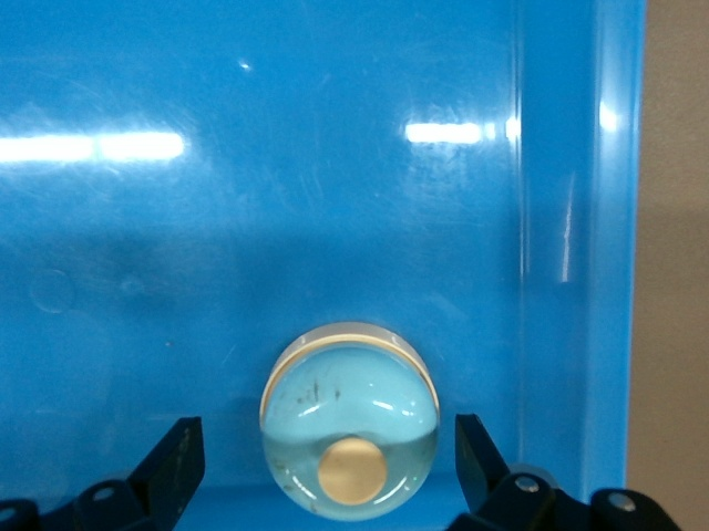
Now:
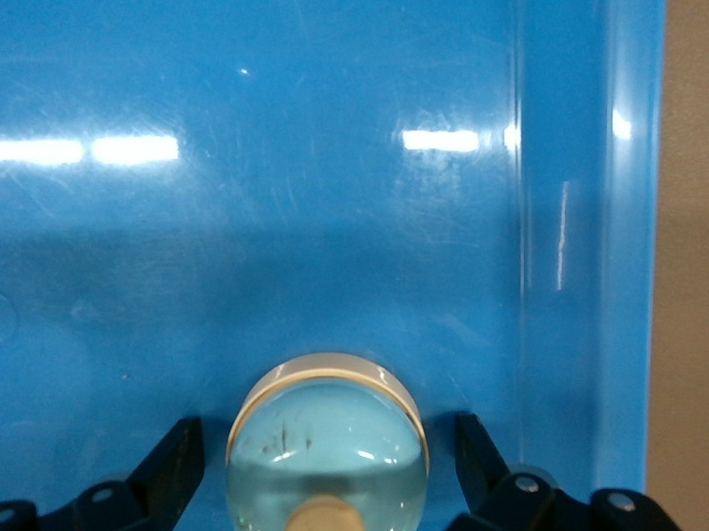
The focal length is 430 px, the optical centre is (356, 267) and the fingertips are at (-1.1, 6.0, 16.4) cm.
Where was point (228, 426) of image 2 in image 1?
[260, 389]
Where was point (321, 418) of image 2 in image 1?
[347, 374]
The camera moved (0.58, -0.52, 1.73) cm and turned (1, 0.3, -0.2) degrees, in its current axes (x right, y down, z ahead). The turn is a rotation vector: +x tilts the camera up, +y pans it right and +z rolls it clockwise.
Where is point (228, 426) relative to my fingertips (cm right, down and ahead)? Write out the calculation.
Match in image 1: (260, 389)
Lens distortion: small
Without the rotation = (260, 389) rotated by (-1, -0.3, 0.2) degrees = (257, 397)
Shift in x = 257 − 228 = 29 px
Pixels from centre = 257 − 356 = -99 px
Depth = (focal length × move right − pixels from centre × move ahead) ÷ shift = (430 × 0.58 − (-99) × 1.73) ÷ 29 = (249.4 − (-171.27)) ÷ 29 = 420.67 ÷ 29 = 14.5 cm
Right of the camera = (x − centre x) × depth ÷ focal length = (228 − 356) × 14.5 ÷ 430 = -4.3 cm
Down from the camera = (y − centre y) × depth ÷ focal length = (426 − 267) × 14.5 ÷ 430 = 5.4 cm
Offset = (right, down, depth) − fingertips = (-4.3, 5.4, 14.5) − (-1.1, 6.0, 16.4) = (-3.2, -0.6, -1.9) cm
Between the fingers? maybe
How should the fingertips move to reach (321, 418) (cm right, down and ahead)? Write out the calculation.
Match in image 1: (347, 374)
Lens distortion: small
Without the rotation = (347, 374) rotated by (-1, -0.3, 0.2) degrees = (344, 382)
Shift in y = 382 − 418 = -36 px
Pixels from centre = 382 − 267 = 115 px
Depth = (focal length × move down − pixels from centre × move ahead) ÷ shift = (430 × (-0.52) − 115 × 1.73) ÷ (-36) = (-223.6 − 198.95) ÷ (-36) = -422.55 ÷ (-36) = 11.7 cm
Right of the camera = (x − centre x) × depth ÷ focal length = (321 − 356) × 11.7 ÷ 430 = -1.0 cm
Down from the camera = (y − centre y) × depth ÷ focal length = (418 − 267) × 11.7 ÷ 430 = 4.1 cm
Offset = (right, down, depth) − fingertips = (-1.0, 4.1, 11.7) − (-1.1, 6.0, 16.4) = (0.1, -1.9, -4.7) cm
Between the fingers? no
